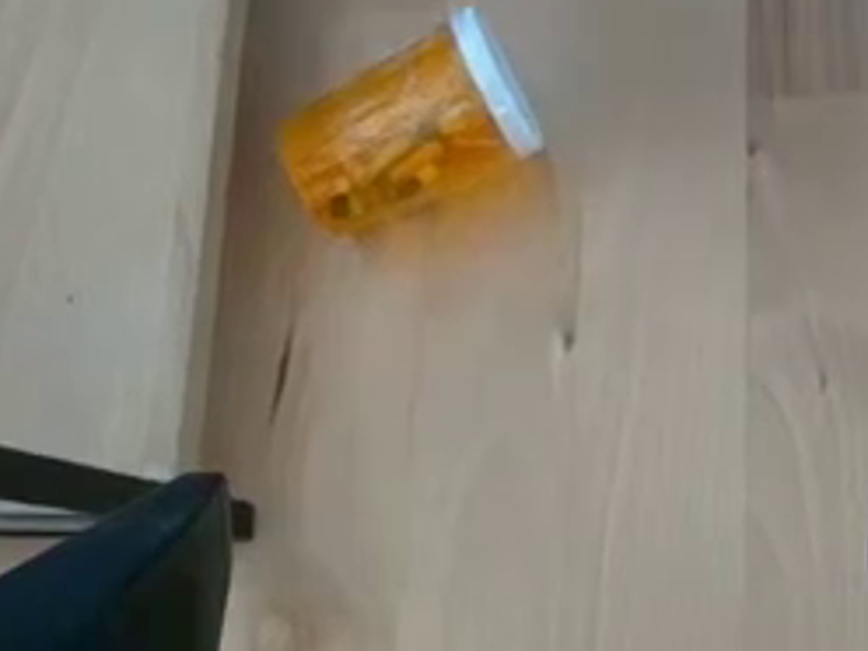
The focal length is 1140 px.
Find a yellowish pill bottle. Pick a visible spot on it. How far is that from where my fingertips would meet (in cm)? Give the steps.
Where the fingertips would meet: pixel (545, 538), depth ≈ 11.0 cm
Yellowish pill bottle: pixel (418, 134), depth ≈ 31.4 cm
Ahead = object depth - fingertip depth = 31.4 - 11.0 = 20.4 cm
Right of the fingertips ≈ -1.6 cm
Down from the fingertips ≈ -7.6 cm
Total distance = √(ahead² + right² + down²) = √(20.4² + (-1.6)² + (-7.6)²) = 21.8 cm
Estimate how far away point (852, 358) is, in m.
0.30
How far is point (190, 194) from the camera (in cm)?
32.0
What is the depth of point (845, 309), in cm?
30.5
